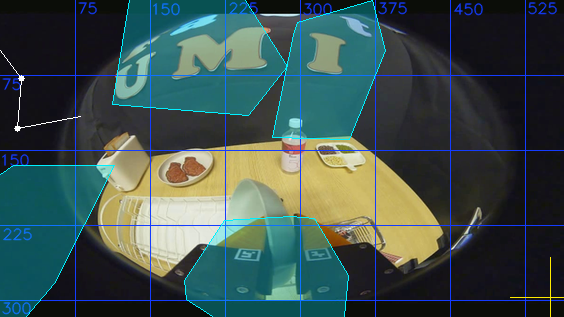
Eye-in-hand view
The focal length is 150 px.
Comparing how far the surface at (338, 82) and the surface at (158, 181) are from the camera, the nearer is the surface at (158, 181).
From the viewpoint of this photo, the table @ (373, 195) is 362 millimetres away.
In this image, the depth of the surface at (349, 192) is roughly 378 millimetres.
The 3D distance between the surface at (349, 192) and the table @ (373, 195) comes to 75 millimetres.
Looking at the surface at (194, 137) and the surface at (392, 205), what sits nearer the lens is the surface at (392, 205).
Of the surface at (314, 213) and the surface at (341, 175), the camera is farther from the surface at (341, 175).
